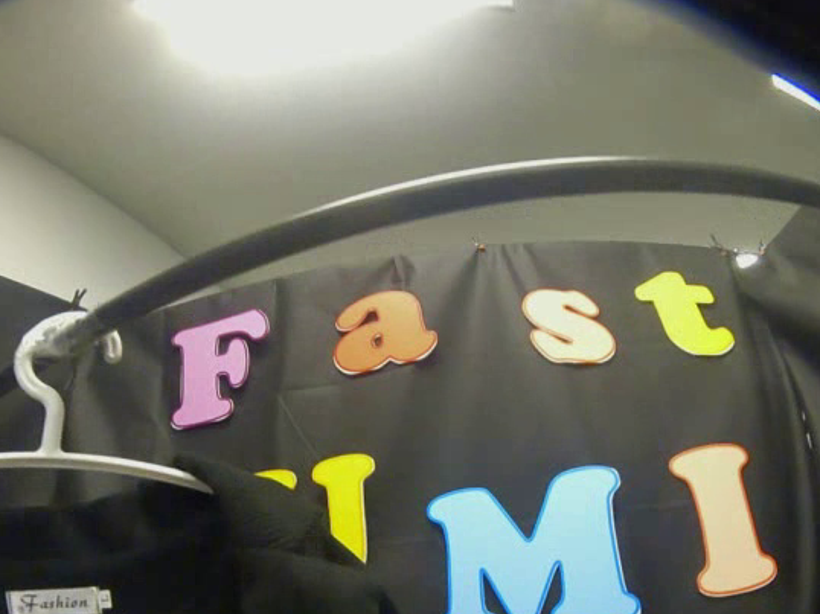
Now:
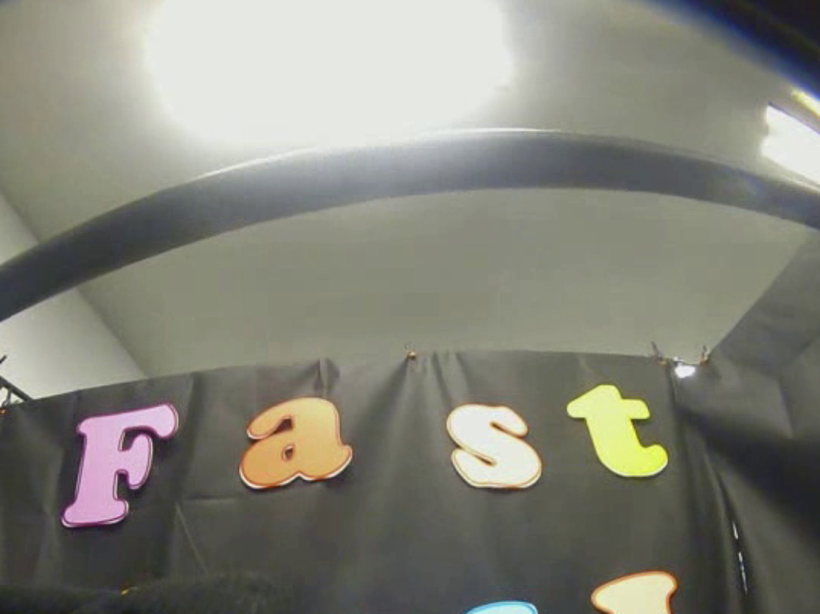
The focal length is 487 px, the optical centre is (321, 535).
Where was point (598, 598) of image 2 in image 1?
[675, 465]
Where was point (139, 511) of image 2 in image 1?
[243, 406]
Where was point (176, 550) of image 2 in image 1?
[283, 437]
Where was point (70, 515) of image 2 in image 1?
[179, 419]
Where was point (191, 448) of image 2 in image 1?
[284, 346]
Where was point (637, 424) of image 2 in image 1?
[703, 307]
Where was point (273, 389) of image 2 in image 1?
[354, 287]
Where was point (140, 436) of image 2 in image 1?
[235, 340]
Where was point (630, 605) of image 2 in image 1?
[705, 474]
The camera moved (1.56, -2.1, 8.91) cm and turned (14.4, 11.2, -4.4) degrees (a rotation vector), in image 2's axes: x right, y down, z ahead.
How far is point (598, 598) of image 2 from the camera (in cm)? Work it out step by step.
Same point in image 1: (675, 465)
Lens distortion: too large to triangulate
Depth ≈ 69.6 cm
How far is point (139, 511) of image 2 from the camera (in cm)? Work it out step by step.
Same point in image 1: (243, 406)
Lens distortion: too large to triangulate
Depth ≈ 94.0 cm
